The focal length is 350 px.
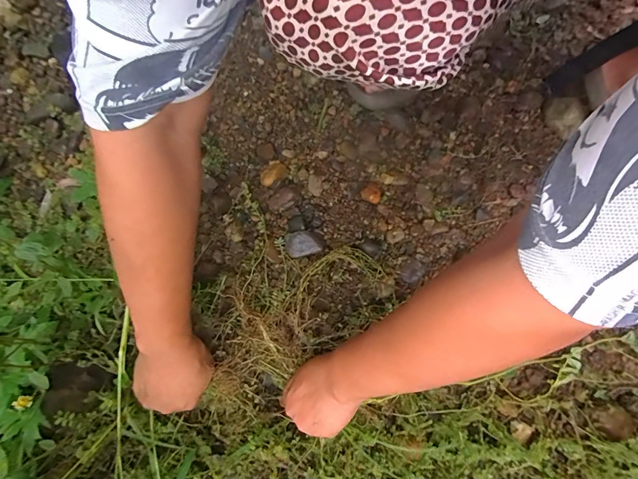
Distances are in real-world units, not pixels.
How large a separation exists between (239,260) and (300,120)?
9.25 inches

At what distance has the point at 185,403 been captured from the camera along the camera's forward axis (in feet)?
1.29

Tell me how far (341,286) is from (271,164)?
0.21 m

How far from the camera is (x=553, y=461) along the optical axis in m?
0.45

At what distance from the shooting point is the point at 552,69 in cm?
55.6

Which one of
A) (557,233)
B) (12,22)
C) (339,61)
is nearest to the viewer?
(557,233)

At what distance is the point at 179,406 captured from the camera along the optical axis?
1.286 feet

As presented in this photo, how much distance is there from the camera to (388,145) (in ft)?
1.76

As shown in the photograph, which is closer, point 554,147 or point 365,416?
point 365,416

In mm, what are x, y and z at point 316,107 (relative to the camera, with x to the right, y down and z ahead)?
(-3, -205, 546)

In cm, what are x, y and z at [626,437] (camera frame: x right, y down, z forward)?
(36.9, 23.7, 42.3)

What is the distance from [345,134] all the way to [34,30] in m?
0.56

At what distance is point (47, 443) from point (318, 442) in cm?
27.9

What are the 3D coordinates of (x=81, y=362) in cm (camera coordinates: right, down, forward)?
(-26.8, 14.0, 39.8)

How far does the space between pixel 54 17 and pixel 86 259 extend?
457 millimetres

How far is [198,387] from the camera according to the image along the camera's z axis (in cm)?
39.4

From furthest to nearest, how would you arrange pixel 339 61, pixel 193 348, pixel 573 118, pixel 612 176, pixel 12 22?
pixel 12 22 > pixel 573 118 > pixel 193 348 > pixel 339 61 > pixel 612 176

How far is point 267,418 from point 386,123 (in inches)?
17.39

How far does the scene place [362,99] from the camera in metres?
0.54

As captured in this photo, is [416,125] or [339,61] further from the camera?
[416,125]

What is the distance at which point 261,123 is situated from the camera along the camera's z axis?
1.795 ft

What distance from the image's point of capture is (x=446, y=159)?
1.719 ft

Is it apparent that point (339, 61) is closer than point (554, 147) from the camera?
Yes
